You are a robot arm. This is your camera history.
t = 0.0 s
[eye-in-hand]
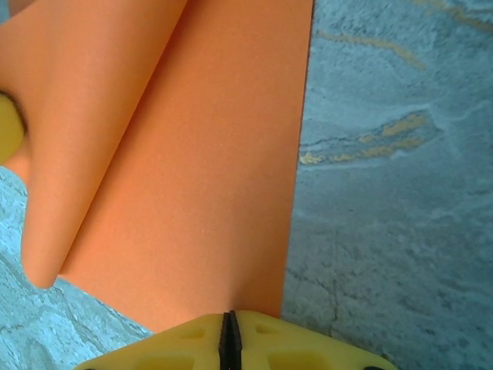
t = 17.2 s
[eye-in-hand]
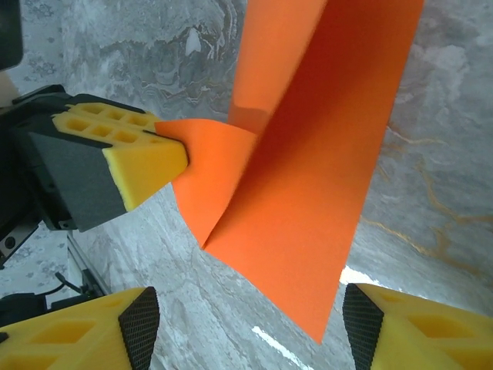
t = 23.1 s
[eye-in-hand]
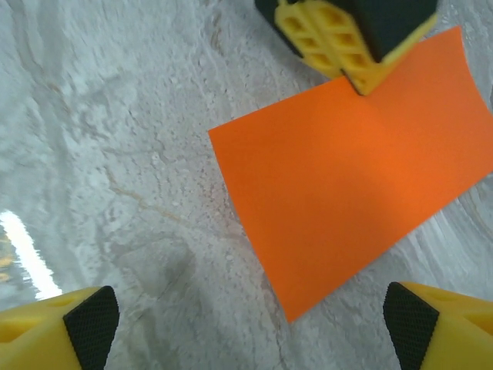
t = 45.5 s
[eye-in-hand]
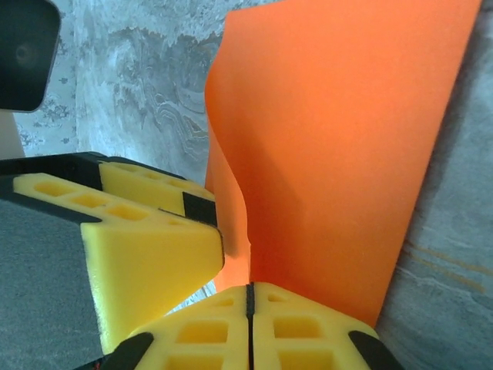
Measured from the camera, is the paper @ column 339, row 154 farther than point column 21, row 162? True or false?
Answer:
false
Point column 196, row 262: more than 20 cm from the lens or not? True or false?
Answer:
false
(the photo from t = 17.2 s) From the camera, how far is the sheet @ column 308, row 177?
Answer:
~13.7 cm
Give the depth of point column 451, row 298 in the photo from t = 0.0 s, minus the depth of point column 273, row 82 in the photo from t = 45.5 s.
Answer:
-3.2 cm
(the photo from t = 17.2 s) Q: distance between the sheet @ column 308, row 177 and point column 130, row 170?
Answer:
~8.3 cm
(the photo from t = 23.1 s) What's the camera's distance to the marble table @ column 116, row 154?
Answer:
~15.5 cm
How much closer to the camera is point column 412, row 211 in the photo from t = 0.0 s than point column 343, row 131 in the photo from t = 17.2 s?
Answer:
5.8 cm
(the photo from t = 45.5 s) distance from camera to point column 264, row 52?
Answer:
~9.9 cm
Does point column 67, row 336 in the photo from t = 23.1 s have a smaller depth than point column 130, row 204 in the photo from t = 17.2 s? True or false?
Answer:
true
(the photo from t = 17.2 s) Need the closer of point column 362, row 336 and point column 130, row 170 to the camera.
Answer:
point column 362, row 336
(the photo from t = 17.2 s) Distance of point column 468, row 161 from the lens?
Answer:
~9.1 cm
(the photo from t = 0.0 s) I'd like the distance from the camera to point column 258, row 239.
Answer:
~8.2 cm
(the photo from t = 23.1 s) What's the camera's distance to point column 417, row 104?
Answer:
~18.1 cm
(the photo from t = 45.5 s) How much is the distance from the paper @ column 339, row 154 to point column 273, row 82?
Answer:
~3.5 cm
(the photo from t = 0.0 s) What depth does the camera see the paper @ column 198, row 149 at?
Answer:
~8.3 cm
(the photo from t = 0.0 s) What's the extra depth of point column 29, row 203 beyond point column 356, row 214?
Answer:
~3.8 cm
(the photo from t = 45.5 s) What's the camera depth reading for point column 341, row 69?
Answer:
~7.6 cm
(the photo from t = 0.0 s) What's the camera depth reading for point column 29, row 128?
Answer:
~10.1 cm
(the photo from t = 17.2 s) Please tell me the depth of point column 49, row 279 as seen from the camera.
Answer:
~71.1 cm
